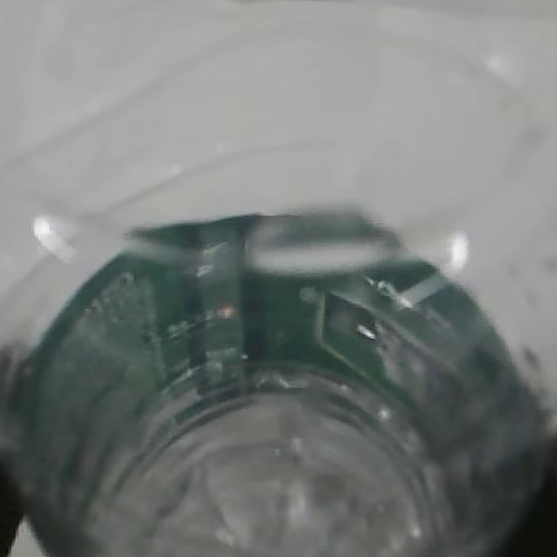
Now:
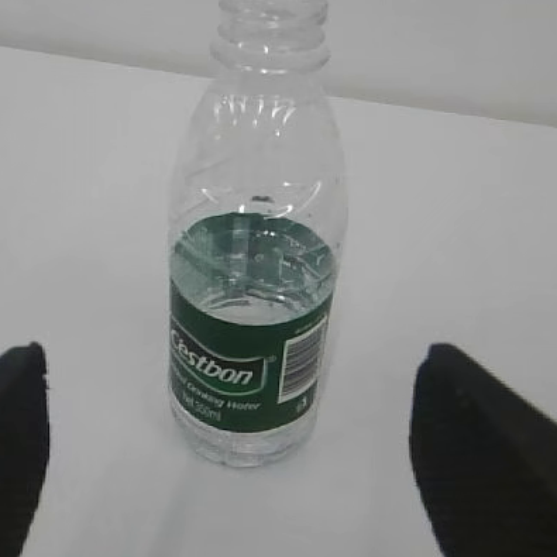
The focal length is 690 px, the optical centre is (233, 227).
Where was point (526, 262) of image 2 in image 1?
out of view
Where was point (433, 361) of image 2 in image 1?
on the gripper
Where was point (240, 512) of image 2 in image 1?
out of view
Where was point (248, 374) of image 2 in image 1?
out of view
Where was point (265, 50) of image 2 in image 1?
out of view
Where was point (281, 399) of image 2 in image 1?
out of view
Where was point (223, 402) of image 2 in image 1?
out of view
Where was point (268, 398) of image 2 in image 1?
out of view
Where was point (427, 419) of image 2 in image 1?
on the gripper
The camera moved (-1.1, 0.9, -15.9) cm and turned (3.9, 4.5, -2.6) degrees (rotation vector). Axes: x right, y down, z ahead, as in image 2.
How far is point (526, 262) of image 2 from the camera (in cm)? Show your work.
Match in image 1: out of view, so can't triangulate
Depth by eye ≈ 38.3 cm
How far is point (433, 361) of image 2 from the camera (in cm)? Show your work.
Match in image 1: it moves with the camera, so can't triangulate
Depth by eye ≈ 10.9 cm
